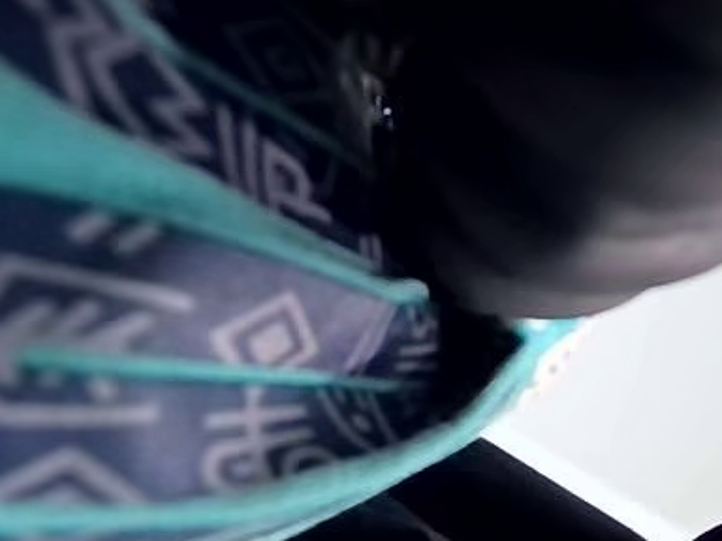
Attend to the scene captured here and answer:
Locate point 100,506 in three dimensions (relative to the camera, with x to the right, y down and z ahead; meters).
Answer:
(-0.026, 0.023, 0.055)

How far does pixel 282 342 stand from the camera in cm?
6.5

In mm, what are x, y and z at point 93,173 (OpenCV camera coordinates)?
(-25, -9, 54)

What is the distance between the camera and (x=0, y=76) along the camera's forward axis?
0.168 feet

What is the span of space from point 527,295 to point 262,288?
0.033 meters

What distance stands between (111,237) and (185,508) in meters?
0.029

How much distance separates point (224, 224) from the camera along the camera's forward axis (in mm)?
60

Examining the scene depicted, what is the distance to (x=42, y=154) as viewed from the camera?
52 millimetres

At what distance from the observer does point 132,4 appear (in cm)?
5.7

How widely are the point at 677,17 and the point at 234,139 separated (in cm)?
4.3

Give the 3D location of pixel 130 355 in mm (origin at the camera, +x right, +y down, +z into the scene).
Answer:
(-23, 9, 57)

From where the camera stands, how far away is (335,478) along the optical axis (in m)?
0.068

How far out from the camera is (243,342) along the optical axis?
6.3cm

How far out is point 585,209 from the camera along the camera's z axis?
2.39 inches

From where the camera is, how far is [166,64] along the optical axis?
5.9 centimetres
